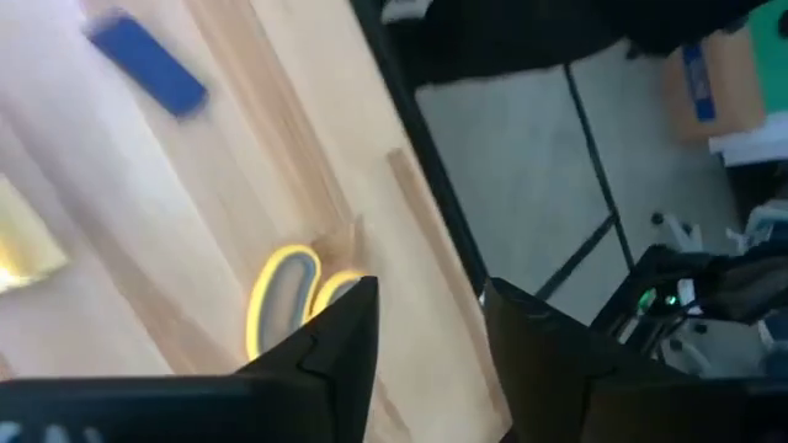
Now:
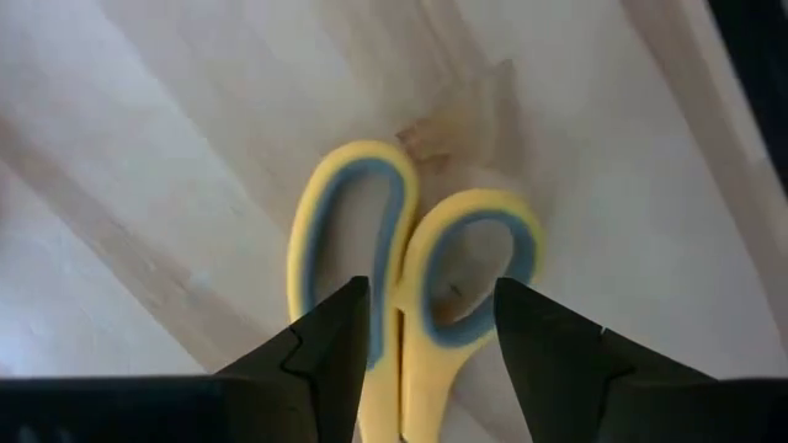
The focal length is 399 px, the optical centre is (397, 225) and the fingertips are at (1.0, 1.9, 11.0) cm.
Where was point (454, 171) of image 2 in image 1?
[338, 265]
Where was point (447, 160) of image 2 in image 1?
[333, 257]
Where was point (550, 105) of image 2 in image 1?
[381, 236]
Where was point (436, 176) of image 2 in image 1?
[329, 267]
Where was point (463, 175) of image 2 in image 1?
[342, 267]
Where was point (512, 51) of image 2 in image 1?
[366, 209]
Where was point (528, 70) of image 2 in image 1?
[370, 220]
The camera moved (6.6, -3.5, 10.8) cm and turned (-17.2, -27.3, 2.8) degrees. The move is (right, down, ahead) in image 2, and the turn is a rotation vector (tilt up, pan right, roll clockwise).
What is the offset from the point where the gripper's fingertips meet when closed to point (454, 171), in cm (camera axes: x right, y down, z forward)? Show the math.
Same point in image 1: (338, 265)
Lens distortion: small
Corrected for the turn = (338, 265) rotated by (17.2, 27.3, -2.8) degrees = (535, 139)
Disparity in x = 535 - 454 = 81 px
Pixels from centre = 535 - 397 = 138 px
Depth = (focal length * move right - pixels from centre * move ahead) / disparity = (399 * 6.6 - 138 * 10.8) / 81 = (2633.4 - 1490.4) / 81 = 1143 / 81 = 14.1 cm
Right of the camera = (x - centre x) * depth / focal length = (454 - 397) * 14.1 / 399 = 2.0 cm
Down from the camera = (y - centre y) * depth / focal length = (171 - 225) * 14.1 / 399 = -1.9 cm
Offset = (right, down, depth) - fingertips = (2.0, -1.9, 14.1) - (1.0, 1.9, 11.0) = (1.0, -3.8, 3.1) cm
Is that point where the fingertips would close? no
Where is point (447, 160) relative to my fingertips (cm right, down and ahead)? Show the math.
Same point in image 1: (333, 257)
Lens distortion: small
Corrected for the turn = (333, 257) rotated by (17.2, 27.3, -2.8) degrees = (529, 130)
Disparity in x = 529 - 447 = 82 px
Pixels from centre = 529 - 397 = 132 px
Depth = (focal length * move right - pixels from centre * move ahead) / disparity = (399 * 6.6 - 132 * 10.8) / 82 = (2633.4 - 1425.6) / 82 = 1207.8 / 82 = 14.7 cm
Right of the camera = (x - centre x) * depth / focal length = (447 - 397) * 14.7 / 399 = 1.8 cm
Down from the camera = (y - centre y) * depth / focal length = (160 - 225) * 14.7 / 399 = -2.4 cm
Offset = (right, down, depth) - fingertips = (1.8, -2.4, 14.7) - (1.0, 1.9, 11.0) = (0.8, -4.3, 3.7) cm
Is that point where the fingertips would close? no
